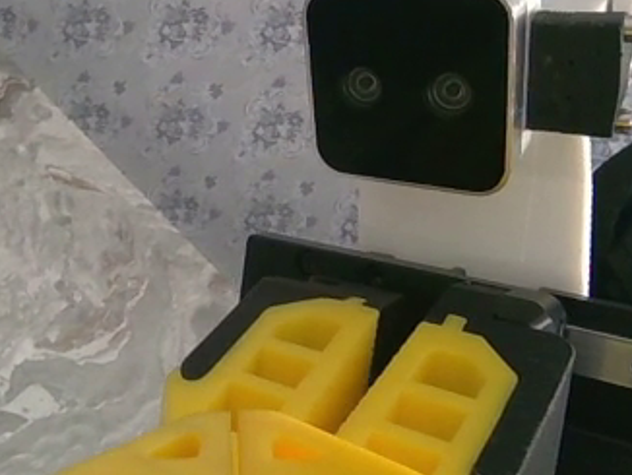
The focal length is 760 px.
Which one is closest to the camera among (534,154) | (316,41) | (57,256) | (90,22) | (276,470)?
(276,470)

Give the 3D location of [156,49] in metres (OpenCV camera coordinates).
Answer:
(-0.128, -0.150, 0.589)

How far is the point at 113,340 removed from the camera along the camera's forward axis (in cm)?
50.1

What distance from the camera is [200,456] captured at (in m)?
0.080

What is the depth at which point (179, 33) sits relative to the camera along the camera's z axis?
583 mm

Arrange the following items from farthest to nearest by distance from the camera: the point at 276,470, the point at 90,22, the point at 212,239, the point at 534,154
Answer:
the point at 212,239 → the point at 90,22 → the point at 534,154 → the point at 276,470

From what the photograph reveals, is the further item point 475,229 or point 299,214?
point 299,214

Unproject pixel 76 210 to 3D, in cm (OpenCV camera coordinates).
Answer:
(-17.3, -1.9, 53.5)

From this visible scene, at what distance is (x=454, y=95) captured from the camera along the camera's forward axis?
5.13 inches

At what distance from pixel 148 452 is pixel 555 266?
0.110 metres

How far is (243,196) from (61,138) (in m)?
0.161

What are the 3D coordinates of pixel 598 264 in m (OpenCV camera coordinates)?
(0.065, 0.006, 0.190)

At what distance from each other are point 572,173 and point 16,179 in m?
0.431

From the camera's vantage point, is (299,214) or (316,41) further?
(299,214)

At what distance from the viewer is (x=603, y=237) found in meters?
0.189

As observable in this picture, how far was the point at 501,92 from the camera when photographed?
0.129 metres

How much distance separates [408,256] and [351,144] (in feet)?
0.116

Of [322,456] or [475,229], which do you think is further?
[475,229]

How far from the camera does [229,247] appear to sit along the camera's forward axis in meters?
0.669

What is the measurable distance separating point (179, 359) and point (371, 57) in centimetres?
44.5

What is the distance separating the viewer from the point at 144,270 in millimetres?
564

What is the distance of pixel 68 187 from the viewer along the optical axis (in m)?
0.541

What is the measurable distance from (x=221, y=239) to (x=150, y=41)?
0.184m
